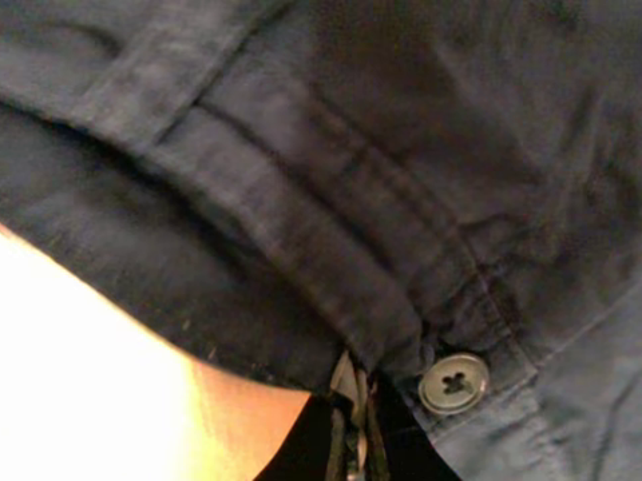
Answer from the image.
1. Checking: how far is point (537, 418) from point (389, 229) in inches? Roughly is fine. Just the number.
3
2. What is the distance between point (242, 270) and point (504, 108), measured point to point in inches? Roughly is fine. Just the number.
3
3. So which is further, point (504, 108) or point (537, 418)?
point (537, 418)
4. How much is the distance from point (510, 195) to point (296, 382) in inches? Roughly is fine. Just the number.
3
